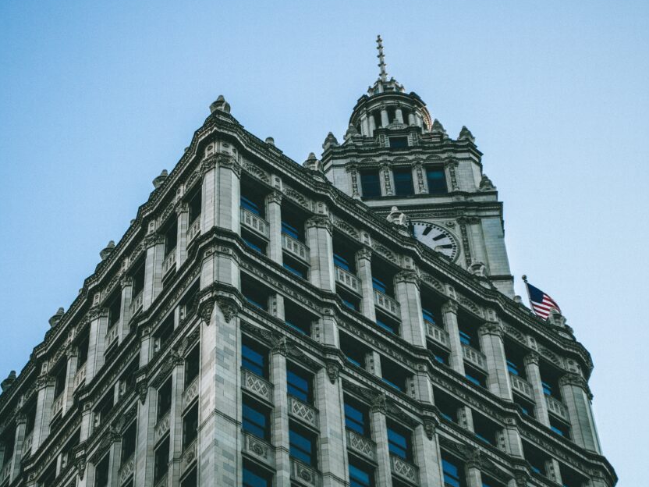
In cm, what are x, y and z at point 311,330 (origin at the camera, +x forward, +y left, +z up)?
(6563, 57, -386)

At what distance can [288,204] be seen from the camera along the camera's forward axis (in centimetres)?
7229

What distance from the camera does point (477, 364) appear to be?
73.7m

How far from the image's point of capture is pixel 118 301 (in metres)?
75.5

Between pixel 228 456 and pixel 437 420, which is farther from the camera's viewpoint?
pixel 437 420

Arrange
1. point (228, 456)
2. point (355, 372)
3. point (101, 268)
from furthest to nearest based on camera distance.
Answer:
point (101, 268)
point (355, 372)
point (228, 456)

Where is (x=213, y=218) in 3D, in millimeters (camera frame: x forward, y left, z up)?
(66918, 5033, 1148)

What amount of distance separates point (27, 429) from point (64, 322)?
601 cm

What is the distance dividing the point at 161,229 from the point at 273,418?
17833 mm

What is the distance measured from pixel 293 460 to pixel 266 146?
70.6 feet

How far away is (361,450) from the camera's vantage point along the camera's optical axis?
60805 mm

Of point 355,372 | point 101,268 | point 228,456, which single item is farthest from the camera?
point 101,268

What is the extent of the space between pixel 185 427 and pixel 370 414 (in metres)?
9.12

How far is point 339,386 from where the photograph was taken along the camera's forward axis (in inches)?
2473

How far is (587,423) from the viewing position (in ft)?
249

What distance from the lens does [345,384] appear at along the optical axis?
63602 mm

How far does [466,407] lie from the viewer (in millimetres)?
69271

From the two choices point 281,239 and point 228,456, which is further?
point 281,239

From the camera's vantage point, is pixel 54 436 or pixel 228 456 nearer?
pixel 228 456

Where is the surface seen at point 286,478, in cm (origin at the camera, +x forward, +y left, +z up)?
(5544, 142, -881)

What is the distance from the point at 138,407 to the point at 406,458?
11.6 meters

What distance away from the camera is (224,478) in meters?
53.2

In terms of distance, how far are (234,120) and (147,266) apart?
848cm
